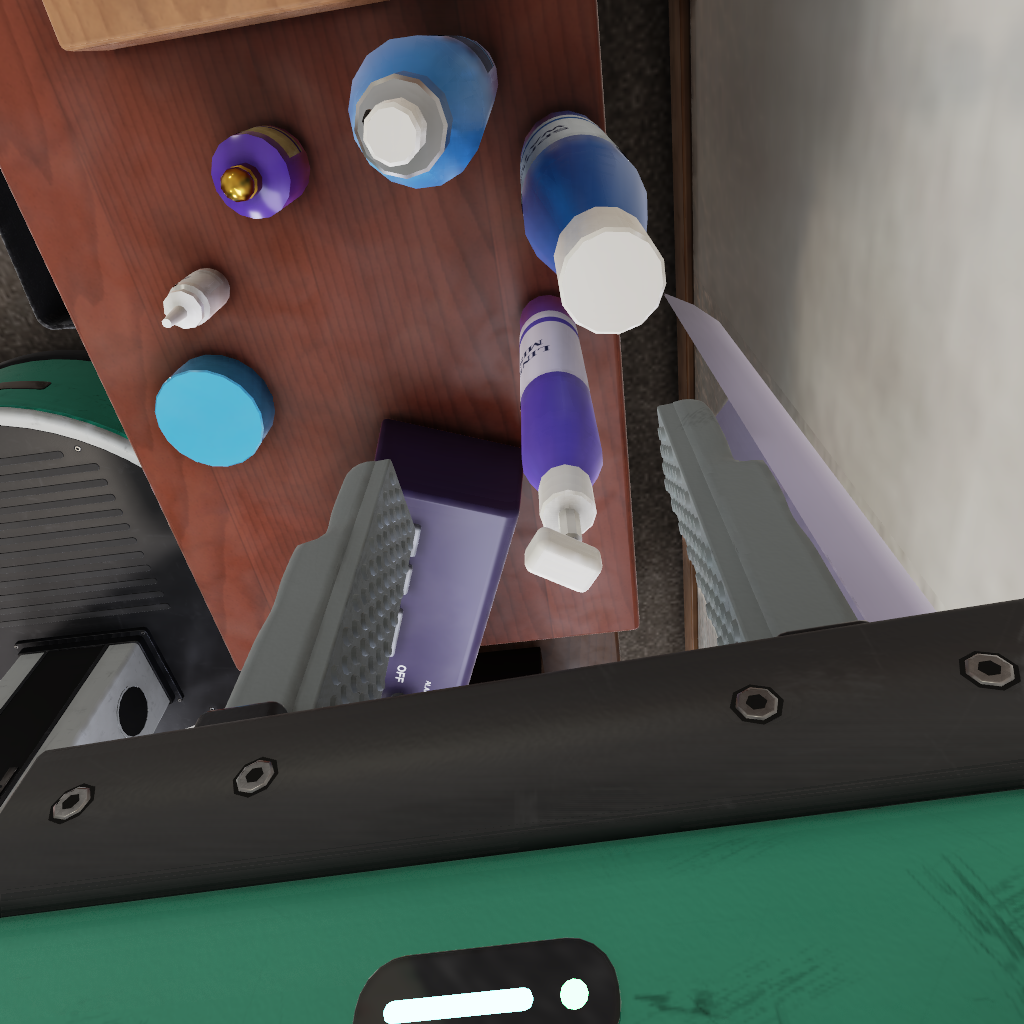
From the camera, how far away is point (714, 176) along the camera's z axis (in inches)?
31.31

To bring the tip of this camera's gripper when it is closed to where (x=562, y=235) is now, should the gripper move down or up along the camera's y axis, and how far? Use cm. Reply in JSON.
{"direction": "up", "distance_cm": 7.3}

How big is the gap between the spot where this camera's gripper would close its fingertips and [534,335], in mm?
247

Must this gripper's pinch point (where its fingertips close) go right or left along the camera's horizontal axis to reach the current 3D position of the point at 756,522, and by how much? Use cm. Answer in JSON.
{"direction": "right", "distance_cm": 3.4}

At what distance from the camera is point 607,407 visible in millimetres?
495

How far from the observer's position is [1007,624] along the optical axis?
7.1cm

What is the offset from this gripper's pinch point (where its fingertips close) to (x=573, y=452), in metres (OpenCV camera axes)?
(0.020, -0.014, 0.127)

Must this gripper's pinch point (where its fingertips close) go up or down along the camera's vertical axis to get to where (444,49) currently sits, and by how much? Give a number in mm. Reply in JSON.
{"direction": "up", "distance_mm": 121}

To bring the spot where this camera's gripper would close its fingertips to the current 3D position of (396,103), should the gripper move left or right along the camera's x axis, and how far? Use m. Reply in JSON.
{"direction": "left", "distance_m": 0.031}

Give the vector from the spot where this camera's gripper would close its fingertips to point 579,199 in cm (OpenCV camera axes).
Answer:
(1.7, -8.9, 6.8)

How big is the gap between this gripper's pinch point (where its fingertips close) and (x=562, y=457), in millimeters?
126

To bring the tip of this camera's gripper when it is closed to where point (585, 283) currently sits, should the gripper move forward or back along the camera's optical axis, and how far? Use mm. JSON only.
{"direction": "forward", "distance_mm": 39}

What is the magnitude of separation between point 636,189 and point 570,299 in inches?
2.98

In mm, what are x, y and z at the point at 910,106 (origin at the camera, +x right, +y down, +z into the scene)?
(201, -205, 374)

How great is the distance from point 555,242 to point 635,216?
2.6 centimetres

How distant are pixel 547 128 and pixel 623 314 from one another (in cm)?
18.5

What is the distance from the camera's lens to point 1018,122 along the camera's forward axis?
29.4 cm

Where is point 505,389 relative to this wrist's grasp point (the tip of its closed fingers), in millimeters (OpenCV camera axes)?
(-8, -72, 324)

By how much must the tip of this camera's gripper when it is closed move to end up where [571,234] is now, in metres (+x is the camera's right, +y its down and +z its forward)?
(0.013, -0.069, 0.045)

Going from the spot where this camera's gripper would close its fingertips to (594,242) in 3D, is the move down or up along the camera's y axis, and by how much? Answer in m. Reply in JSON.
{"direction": "up", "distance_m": 0.063}
